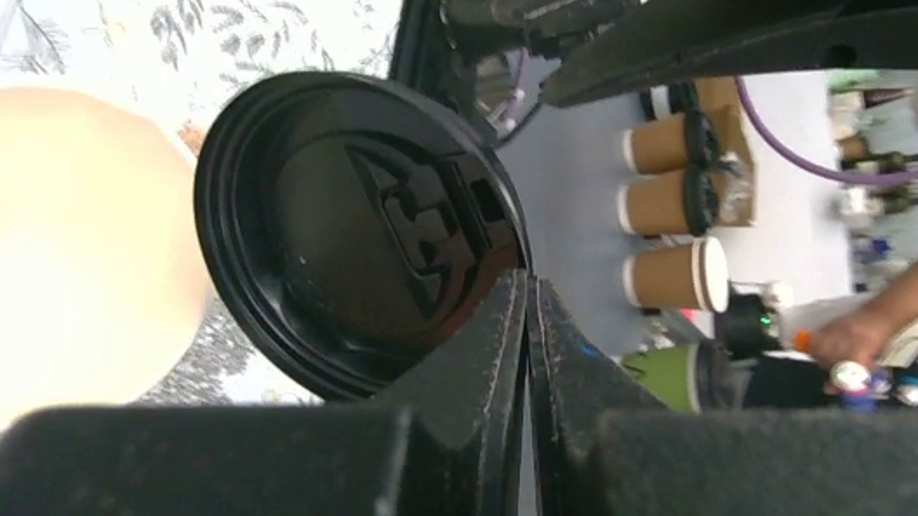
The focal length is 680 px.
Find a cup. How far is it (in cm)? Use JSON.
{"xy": [675, 277], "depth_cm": 78.6}
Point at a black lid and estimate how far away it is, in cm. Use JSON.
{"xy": [359, 216], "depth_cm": 17.5}
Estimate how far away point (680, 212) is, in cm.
79.3
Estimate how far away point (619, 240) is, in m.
0.830
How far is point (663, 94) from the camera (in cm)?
95.9
